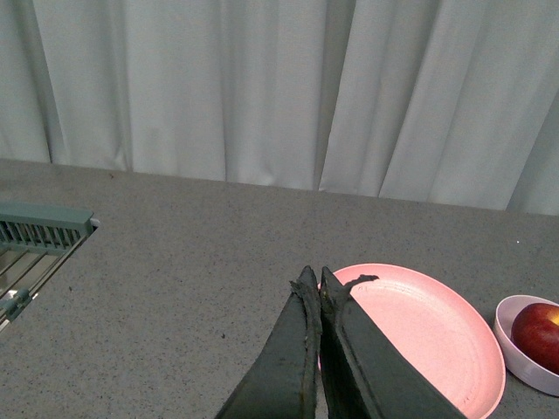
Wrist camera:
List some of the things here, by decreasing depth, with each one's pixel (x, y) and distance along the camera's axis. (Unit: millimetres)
green dish rack: [36, 240]; 612 mm
white curtain: [449, 101]; 605 mm
pink plate: [433, 327]; 444 mm
light pink bowl: [517, 362]; 386 mm
red apple: [534, 330]; 380 mm

